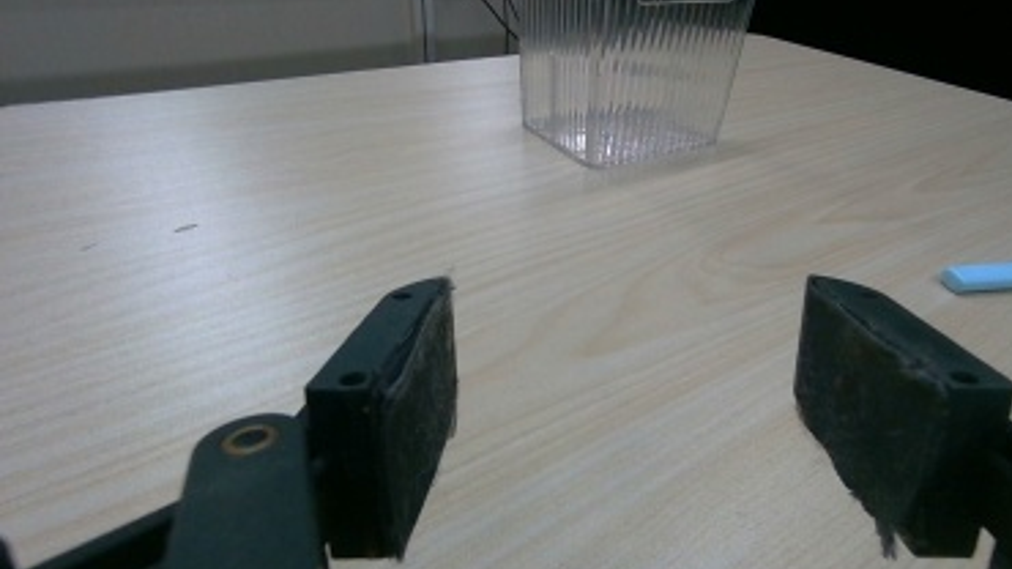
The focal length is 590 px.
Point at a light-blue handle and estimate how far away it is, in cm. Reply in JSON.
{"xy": [991, 277], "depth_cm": 24.5}
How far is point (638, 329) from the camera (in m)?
0.21
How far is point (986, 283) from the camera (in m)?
0.24
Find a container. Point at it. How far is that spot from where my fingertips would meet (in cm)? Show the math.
Where the fingertips would meet: at (633, 307), depth ≈ 11.2 cm
Container: at (633, 20), depth ≈ 28.0 cm
Ahead = object depth - fingertip depth = 28.0 - 11.2 = 16.8 cm
Right of the fingertips ≈ 1.6 cm
Down from the fingertips ≈ -12.6 cm
Distance = sqrt(ahead^2 + right^2 + down^2) = sqrt(16.8^2 + 1.6^2 + (-12.6)^2) = 21.1 cm
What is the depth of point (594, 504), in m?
0.15
